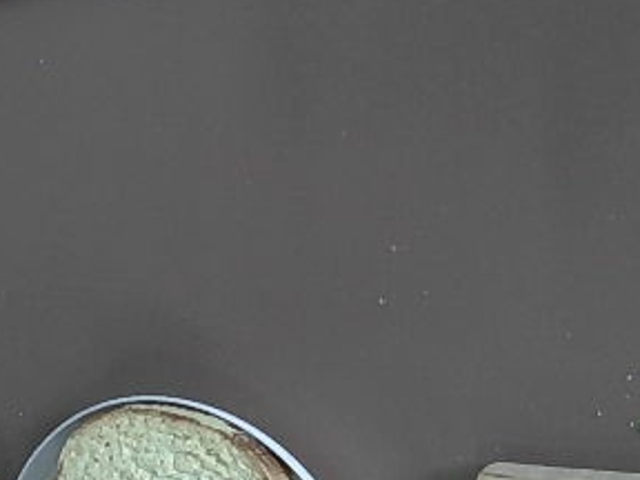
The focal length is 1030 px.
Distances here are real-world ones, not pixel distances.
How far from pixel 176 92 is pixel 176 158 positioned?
1.14 inches

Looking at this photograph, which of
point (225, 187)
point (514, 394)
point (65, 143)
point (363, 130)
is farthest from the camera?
point (65, 143)

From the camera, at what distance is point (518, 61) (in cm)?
38.6

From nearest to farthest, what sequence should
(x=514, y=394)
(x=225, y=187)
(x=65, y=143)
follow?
(x=514, y=394), (x=225, y=187), (x=65, y=143)

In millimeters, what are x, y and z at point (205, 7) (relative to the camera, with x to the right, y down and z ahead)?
(-49, -99, 447)

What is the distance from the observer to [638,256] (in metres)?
0.367

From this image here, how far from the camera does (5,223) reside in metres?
0.508

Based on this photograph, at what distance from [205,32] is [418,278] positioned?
0.143m

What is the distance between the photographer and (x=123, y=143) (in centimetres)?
47.1

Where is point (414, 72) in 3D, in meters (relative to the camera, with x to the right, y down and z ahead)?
(0.036, -0.064, 0.404)

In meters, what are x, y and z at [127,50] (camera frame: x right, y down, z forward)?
(-0.087, -0.086, 0.468)

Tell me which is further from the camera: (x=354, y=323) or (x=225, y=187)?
(x=225, y=187)

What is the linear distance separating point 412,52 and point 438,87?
0.018m

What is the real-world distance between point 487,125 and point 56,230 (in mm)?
218

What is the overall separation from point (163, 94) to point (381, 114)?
106 millimetres

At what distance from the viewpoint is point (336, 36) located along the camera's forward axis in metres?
0.419

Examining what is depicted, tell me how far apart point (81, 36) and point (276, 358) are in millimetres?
178

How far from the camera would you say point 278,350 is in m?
0.437

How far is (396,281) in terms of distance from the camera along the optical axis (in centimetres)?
41.0

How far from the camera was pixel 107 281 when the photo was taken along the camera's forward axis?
479mm

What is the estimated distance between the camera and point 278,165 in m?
0.434

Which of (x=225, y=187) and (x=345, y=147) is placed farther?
(x=225, y=187)

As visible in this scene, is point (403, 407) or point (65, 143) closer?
point (403, 407)
